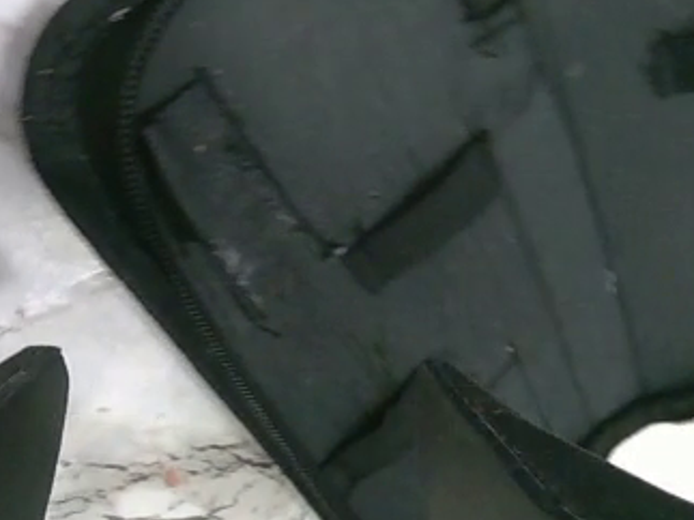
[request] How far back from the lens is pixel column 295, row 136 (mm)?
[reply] 172 millimeters
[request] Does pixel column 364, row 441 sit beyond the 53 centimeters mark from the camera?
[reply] no
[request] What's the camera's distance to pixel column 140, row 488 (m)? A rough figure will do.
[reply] 0.20 meters
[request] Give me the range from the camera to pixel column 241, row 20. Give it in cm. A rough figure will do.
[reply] 15 centimeters
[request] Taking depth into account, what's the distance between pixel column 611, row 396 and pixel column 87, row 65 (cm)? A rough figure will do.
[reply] 20 centimeters
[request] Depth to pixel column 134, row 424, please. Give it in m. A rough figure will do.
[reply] 0.19 meters
